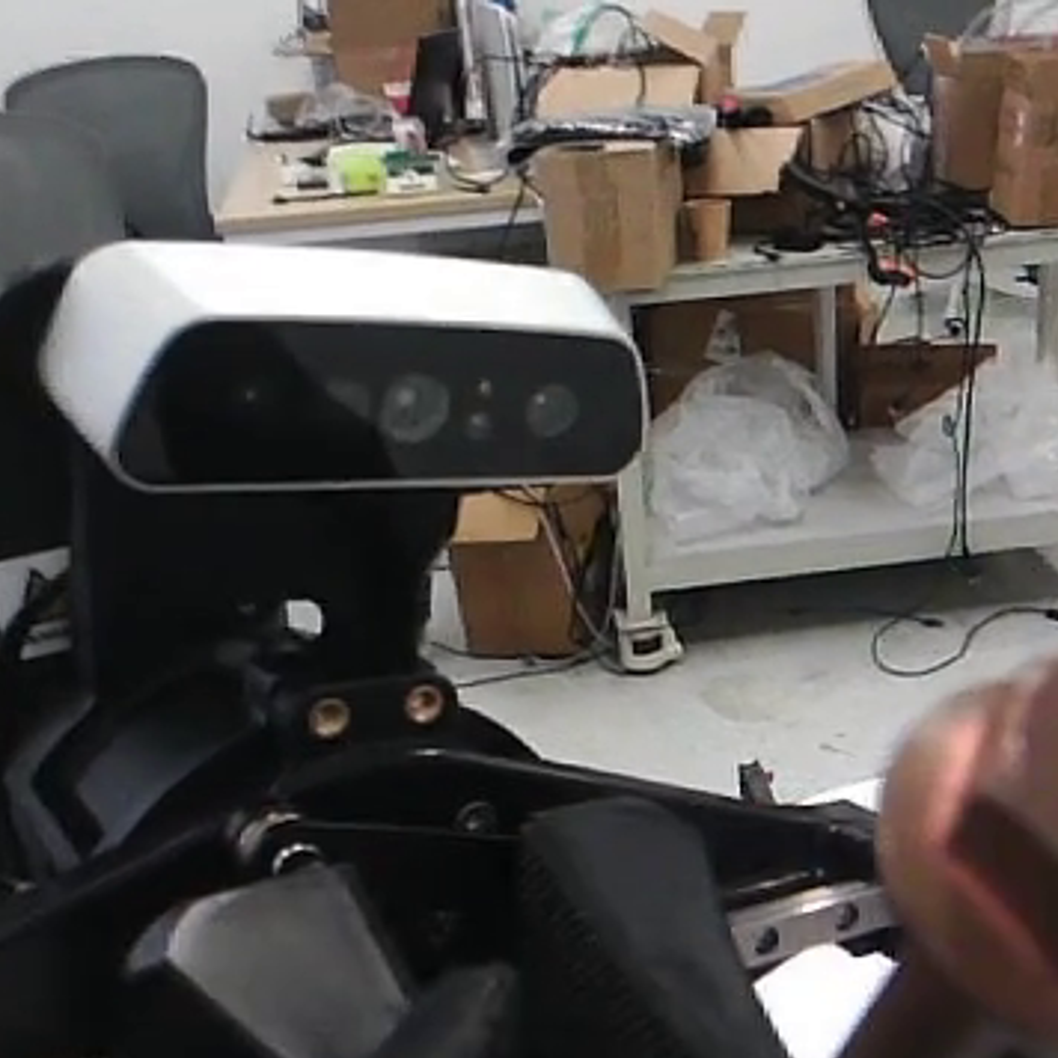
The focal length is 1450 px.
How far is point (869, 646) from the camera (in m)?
2.369
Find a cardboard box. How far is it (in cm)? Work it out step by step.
Location: (613, 194)
Opposite edges: (545, 218), (676, 218)
Span in the image = 676 - 545 = 131 px
Actual span ~ 18.5 cm
Distance from the camera = focal length * actual span / span in the image = 1450 * 18.5 / 131 = 204.8 cm
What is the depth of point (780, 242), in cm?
222.7
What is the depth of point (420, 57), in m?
3.179
